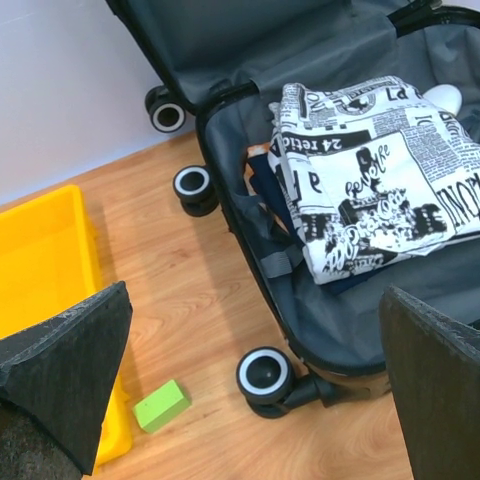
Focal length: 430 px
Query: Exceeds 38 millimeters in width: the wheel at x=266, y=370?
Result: yes
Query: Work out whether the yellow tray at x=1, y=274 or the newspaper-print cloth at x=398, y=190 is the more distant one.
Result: the yellow tray
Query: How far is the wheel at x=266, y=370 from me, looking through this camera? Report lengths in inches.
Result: 15.8 inches
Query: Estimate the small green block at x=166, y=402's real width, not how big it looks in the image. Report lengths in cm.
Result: 3.3 centimeters
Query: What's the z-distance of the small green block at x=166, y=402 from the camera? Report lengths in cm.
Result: 42.9 centimeters
